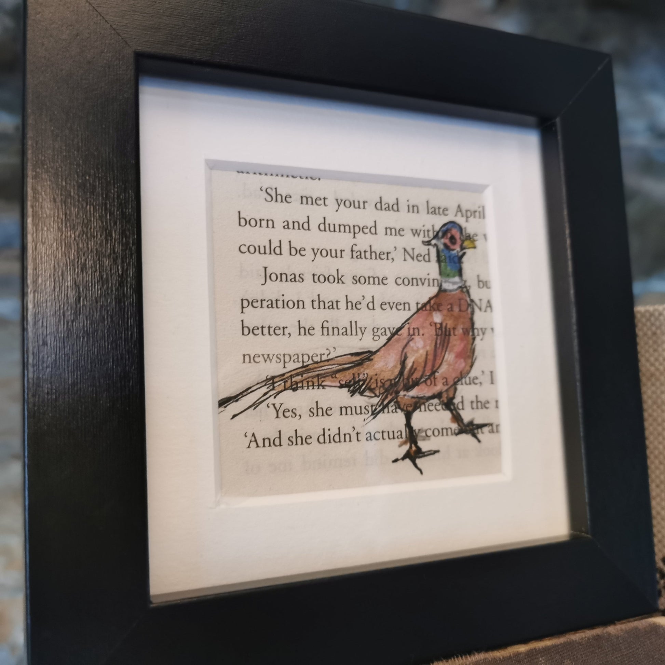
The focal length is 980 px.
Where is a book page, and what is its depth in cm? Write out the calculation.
Position in the image: (350, 332)
Opposite edges: (307, 175), (390, 484)
Span in pixels = sqrt((390 - 307)^2 + (484 - 175)^2) = 320 px
Actual span: about 5.6 cm
Distance = focal length * actual span / span in pixels = 980 * 5.6 / 320 = 17.1 cm
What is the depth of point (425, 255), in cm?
18.1
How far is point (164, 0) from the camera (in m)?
0.16
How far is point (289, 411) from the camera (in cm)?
16.6
